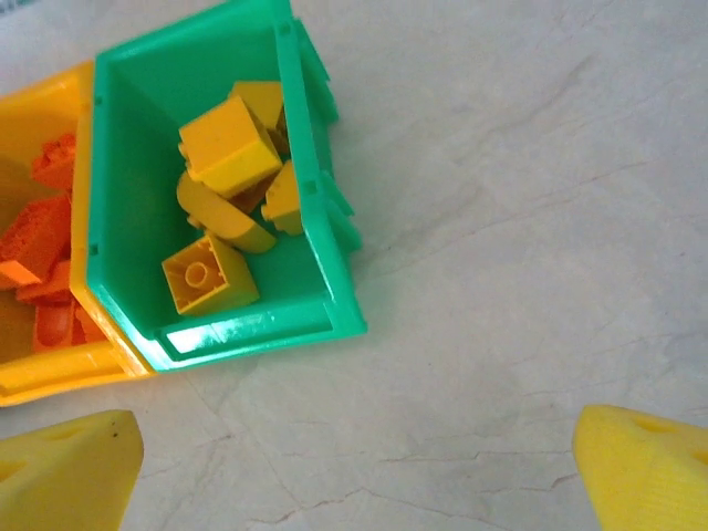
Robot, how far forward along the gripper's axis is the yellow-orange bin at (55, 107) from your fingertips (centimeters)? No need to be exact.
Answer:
21 centimeters
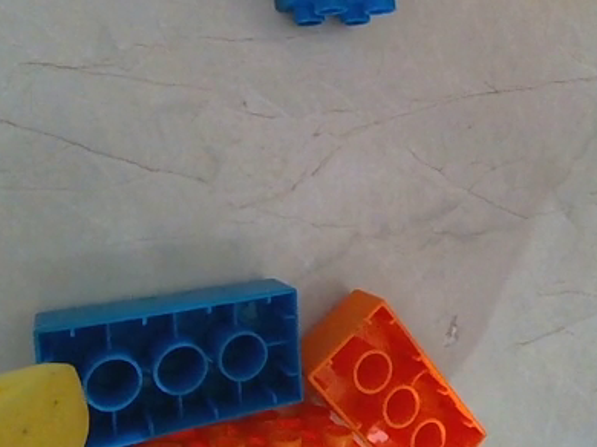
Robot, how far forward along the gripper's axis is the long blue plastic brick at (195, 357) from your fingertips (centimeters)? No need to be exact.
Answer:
5 centimeters
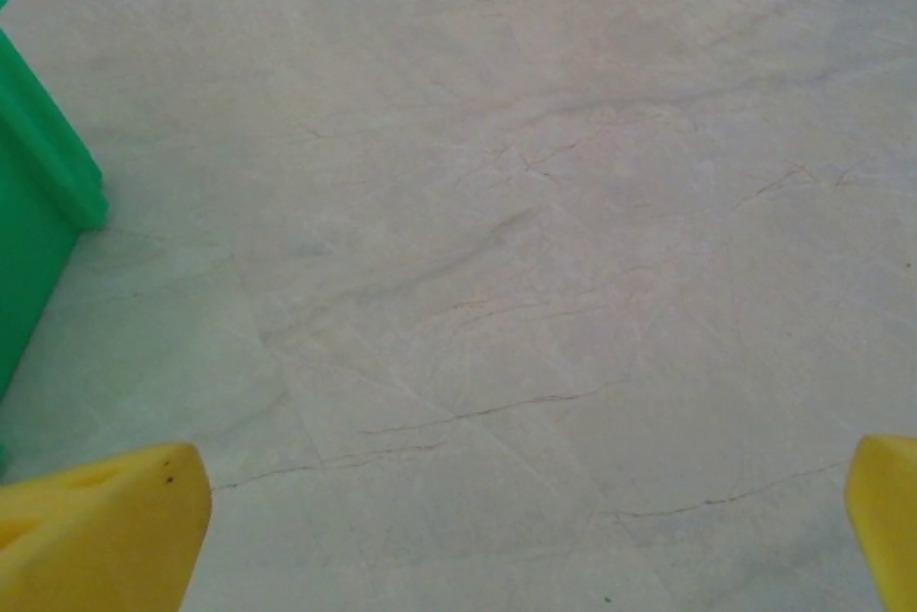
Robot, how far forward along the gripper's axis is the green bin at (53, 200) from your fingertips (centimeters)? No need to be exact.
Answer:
12 centimeters
